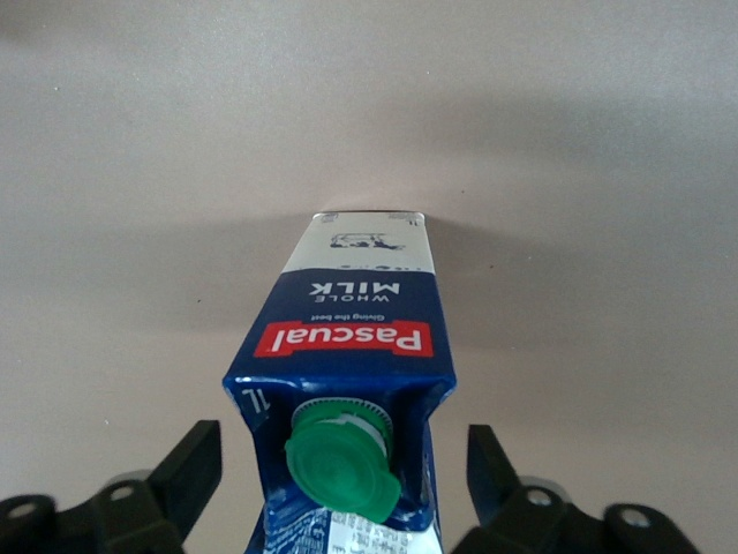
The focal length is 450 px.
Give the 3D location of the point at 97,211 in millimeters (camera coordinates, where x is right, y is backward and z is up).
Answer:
(-191, -307, 49)

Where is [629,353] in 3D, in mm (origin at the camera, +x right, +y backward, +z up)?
(197, -340, -55)

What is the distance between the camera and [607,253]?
0.31m

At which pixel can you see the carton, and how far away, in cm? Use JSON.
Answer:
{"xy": [345, 334], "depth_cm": 14.7}

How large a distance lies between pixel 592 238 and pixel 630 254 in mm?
31

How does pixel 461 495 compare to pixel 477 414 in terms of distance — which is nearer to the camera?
pixel 477 414

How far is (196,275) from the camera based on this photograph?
32.4 cm

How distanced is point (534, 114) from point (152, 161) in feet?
0.81

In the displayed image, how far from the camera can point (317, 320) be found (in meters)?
0.15

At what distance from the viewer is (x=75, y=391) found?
37.1 centimetres

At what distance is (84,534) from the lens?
10.0 centimetres

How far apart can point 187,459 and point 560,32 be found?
28.4cm

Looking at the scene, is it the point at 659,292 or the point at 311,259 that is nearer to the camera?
the point at 311,259

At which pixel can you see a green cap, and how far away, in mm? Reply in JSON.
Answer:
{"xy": [343, 463], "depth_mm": 122}

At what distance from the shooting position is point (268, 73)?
269mm

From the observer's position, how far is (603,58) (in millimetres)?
260

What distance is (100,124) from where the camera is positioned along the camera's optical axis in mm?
283

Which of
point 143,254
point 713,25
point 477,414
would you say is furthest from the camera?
point 477,414

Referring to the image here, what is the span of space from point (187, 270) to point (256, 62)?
5.91 inches
